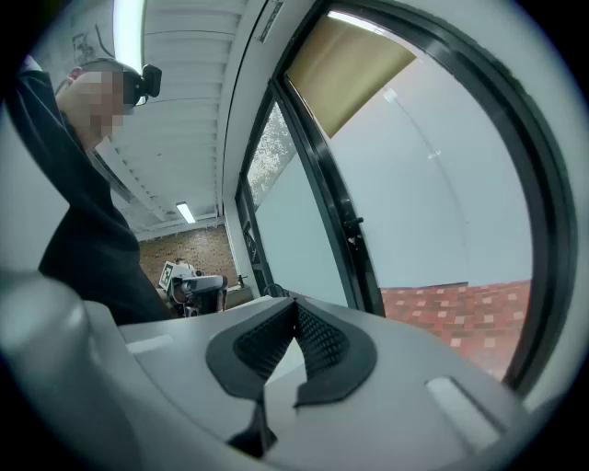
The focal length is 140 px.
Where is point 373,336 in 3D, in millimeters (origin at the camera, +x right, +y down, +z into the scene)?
(40, 54, 57)

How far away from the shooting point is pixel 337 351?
63mm

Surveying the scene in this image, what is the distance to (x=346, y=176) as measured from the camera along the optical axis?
64.5 cm

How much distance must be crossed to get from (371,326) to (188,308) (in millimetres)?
353

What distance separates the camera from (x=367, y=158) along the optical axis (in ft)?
1.726

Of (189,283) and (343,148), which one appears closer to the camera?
(189,283)

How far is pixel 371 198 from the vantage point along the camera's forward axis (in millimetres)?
564

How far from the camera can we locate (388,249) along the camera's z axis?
0.542 meters

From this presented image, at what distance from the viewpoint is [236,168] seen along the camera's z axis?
215.0 cm

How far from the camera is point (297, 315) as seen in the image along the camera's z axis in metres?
0.099

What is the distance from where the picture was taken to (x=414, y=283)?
1.490 ft

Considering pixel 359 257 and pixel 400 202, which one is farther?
pixel 359 257

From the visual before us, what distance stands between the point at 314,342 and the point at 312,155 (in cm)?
84.5

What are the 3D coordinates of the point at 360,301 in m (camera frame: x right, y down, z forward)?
(0.346, 0.364, 0.662)

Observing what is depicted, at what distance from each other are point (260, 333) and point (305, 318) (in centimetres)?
3.6

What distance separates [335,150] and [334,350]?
79.5 cm

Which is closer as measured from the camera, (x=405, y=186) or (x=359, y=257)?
(x=405, y=186)

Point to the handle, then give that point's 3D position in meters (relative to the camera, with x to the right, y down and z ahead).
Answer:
[354, 221], at (0.284, -0.058, 0.636)
